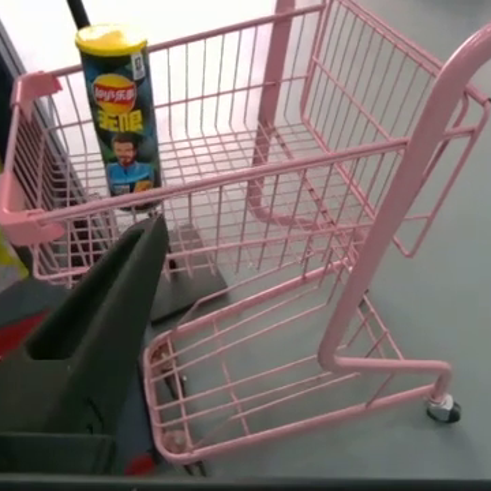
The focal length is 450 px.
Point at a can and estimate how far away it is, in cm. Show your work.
Pixel: (111, 45)
Edges: (92, 113), (152, 100)
Size in the image = √((152 - 92)² + (113 - 100)²) = 61 px
Actual size ≈ 6.4 cm
Depth = focal length · actual size / size in the image = 450 · 6.4 / 61 = 47.2 cm
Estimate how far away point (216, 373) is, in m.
1.026
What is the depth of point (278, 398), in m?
0.999
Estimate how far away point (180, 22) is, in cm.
247.5
